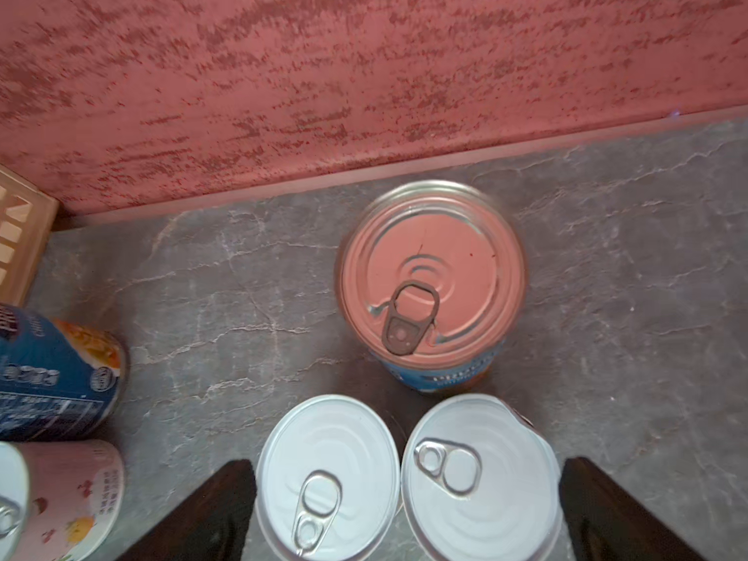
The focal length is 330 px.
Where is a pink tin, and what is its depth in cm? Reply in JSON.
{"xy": [27, 500], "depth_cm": 18.4}
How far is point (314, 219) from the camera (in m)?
0.301
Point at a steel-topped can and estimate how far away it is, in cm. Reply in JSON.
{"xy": [432, 260], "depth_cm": 15.2}
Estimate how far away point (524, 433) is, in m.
0.163
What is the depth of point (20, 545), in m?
0.181
